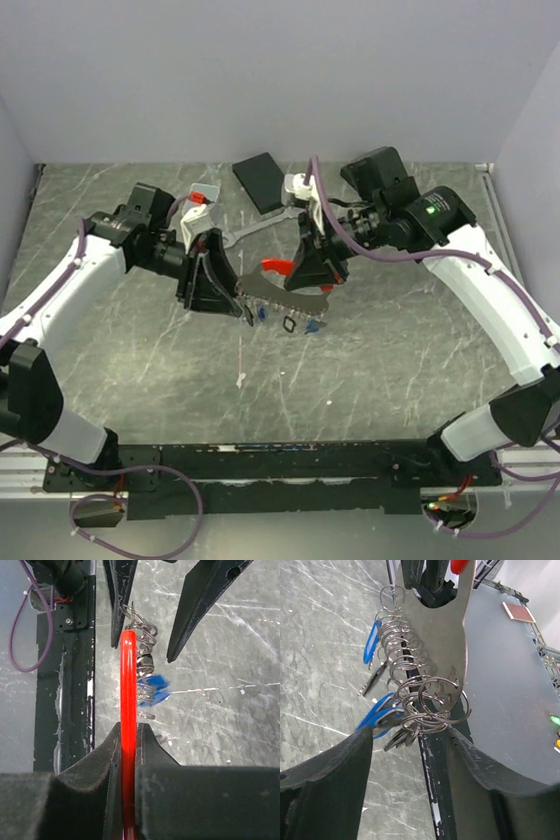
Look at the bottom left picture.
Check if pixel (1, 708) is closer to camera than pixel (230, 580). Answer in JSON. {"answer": false}
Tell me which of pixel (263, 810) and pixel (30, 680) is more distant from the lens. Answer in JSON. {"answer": "pixel (30, 680)"}
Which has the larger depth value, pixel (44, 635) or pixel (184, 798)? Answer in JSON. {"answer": "pixel (44, 635)"}
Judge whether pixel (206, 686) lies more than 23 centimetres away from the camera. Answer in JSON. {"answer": true}
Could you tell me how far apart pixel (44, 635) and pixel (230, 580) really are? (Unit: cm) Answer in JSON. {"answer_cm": 45.0}
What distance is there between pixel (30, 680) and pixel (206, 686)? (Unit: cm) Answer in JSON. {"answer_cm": 33.9}
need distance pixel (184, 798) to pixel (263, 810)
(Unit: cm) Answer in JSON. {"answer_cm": 0.9}
